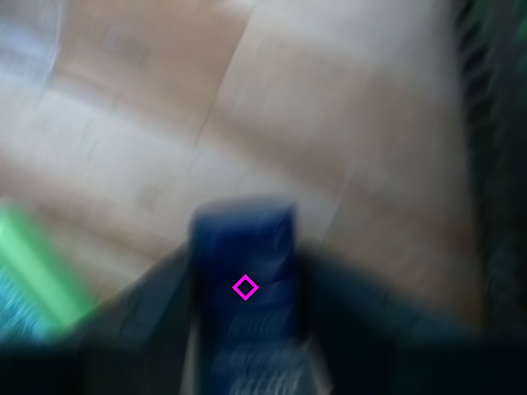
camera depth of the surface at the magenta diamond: 87mm.
